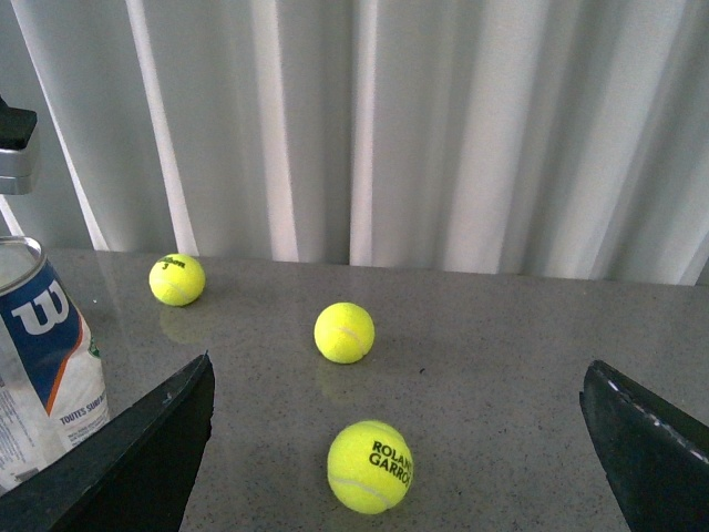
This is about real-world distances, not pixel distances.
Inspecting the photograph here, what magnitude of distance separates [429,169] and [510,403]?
1.141 ft

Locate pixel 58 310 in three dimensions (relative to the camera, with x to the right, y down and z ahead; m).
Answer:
(-0.166, 0.022, 0.244)

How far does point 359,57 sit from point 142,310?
0.431 metres

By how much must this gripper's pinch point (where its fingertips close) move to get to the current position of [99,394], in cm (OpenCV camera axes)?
(-17.6, 5.8, 18.8)

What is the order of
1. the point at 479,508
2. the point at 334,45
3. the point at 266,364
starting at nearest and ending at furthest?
1. the point at 479,508
2. the point at 266,364
3. the point at 334,45

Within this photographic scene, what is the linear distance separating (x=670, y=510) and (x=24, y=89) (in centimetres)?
78.7

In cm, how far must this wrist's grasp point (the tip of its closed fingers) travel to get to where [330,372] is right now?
40.2

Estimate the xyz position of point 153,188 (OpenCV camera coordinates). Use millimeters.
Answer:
(-315, -129, 687)

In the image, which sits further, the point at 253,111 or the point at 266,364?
the point at 253,111

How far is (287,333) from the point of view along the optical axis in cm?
55.0

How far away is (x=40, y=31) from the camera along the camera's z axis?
0.533 m

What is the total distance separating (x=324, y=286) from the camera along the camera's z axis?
64.8 centimetres

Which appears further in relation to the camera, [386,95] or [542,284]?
[542,284]

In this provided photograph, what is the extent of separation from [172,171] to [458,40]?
1.381 feet

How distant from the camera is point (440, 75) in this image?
1.881ft

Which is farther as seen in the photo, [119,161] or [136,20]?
[119,161]

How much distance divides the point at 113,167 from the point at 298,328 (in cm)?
37.8

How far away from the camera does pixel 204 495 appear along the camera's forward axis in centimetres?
36.2

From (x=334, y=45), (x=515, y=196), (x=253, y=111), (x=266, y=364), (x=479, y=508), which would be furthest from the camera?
(x=515, y=196)

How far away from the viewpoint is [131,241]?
721 mm

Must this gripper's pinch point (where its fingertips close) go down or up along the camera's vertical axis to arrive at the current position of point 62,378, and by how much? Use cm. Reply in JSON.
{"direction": "down", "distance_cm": 4.0}

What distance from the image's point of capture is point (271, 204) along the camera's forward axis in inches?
26.31

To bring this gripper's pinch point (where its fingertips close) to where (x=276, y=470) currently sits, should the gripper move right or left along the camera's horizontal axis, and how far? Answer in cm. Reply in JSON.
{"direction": "left", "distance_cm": 7.7}

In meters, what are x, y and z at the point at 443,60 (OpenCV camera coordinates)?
(0.114, -0.271, 0.563)

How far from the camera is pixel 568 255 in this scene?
687mm

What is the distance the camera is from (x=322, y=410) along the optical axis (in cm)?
44.4

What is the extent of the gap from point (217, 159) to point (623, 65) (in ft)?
1.811
